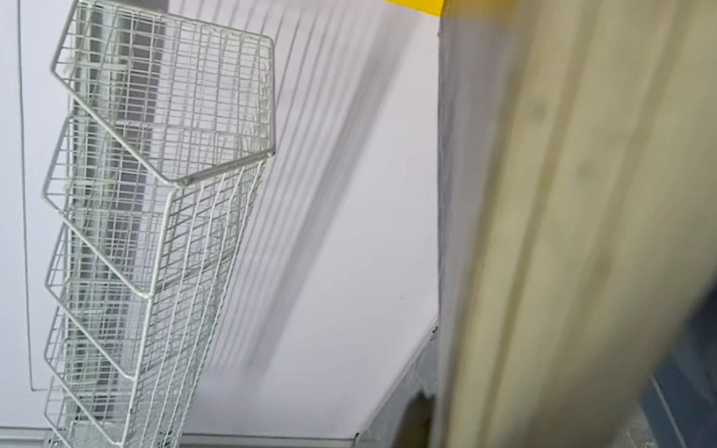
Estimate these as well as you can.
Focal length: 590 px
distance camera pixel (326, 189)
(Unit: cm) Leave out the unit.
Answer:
61.7
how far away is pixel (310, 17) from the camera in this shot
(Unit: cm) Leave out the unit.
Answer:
46.6
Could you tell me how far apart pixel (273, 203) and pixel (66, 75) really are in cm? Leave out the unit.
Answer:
23.4
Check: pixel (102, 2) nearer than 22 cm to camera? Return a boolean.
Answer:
false
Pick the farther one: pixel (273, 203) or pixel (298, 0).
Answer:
pixel (273, 203)
